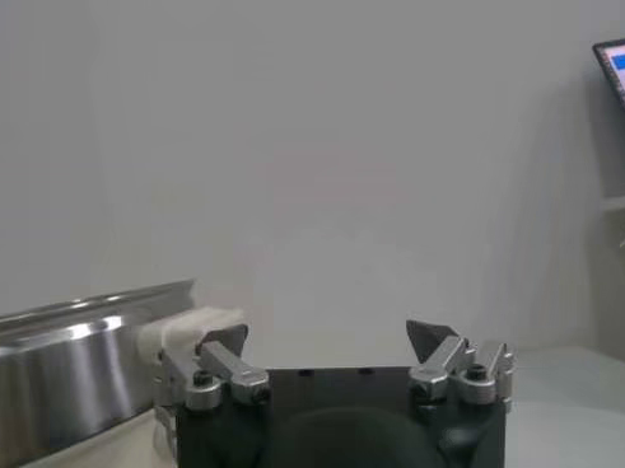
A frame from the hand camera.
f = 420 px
What distance separates point <312, 332> from the camera? Give it in meters. Return JSON.
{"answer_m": 0.660}
Could you figure out which of point <110, 23> and point <567, 425> is farther away? Return JSON.
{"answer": "point <110, 23>"}
What is the distance between the camera and point <455, 24>? Give it in meters. Return JSON.
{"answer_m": 0.662}
